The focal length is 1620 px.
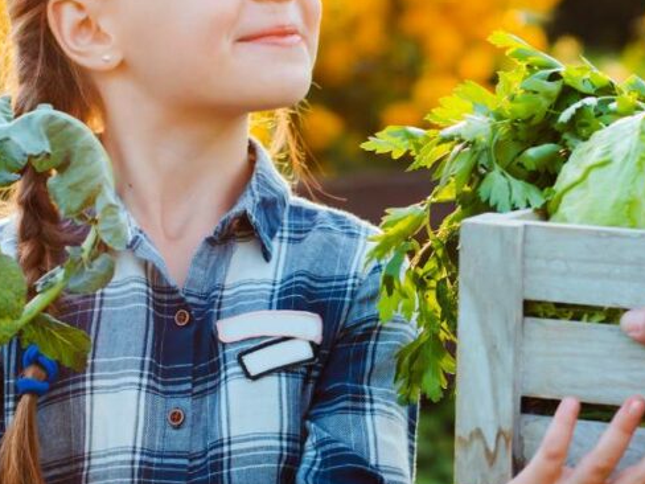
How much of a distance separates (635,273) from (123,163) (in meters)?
0.85

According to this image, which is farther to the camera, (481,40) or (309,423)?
(481,40)

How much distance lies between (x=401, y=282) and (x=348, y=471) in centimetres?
27

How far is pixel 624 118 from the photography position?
1.87 m

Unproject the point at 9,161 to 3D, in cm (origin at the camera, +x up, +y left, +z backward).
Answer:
(9, 34, -174)

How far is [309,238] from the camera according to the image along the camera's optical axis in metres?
2.24

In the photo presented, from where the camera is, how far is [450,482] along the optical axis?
572 centimetres

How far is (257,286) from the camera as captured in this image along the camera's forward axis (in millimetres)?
2172

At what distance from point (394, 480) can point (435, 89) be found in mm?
4420

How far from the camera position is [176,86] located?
6.95 feet

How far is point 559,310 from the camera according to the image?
5.65ft

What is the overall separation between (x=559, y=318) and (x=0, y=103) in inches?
26.0

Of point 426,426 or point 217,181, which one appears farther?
point 426,426

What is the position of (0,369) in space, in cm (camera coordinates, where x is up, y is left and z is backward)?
(-17, 42, -214)

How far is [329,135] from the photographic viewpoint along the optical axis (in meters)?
6.35

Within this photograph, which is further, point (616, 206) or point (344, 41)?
point (344, 41)

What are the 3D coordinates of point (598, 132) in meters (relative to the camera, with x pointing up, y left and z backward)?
(0.12, -0.31, -1.85)

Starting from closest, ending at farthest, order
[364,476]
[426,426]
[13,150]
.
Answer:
[13,150], [364,476], [426,426]

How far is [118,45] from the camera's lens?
2.19m

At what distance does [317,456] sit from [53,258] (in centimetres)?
45

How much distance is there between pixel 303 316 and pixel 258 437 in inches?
6.6

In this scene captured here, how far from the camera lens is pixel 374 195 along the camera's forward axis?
5.74 metres

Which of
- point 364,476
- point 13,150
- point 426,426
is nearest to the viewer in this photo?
point 13,150
